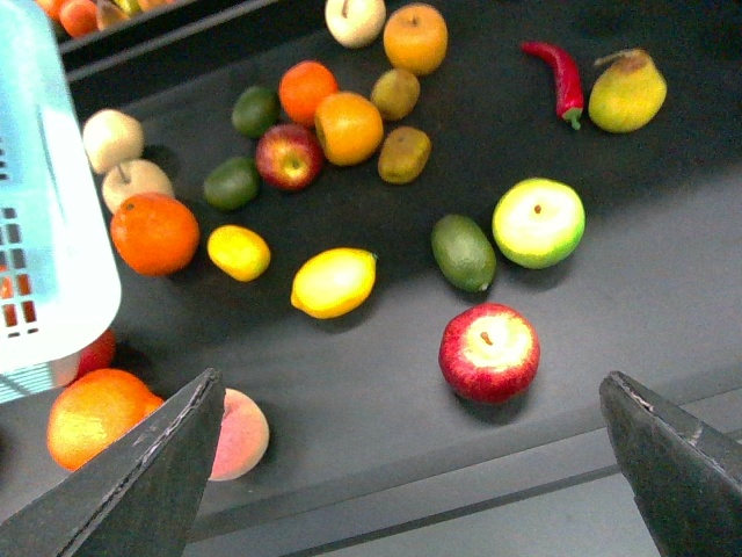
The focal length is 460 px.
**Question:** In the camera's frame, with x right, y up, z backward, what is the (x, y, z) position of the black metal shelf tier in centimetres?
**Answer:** 27.3, 0.5, -43.2

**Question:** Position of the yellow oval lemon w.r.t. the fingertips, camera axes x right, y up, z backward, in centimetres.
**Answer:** -4.2, 2.3, -34.9

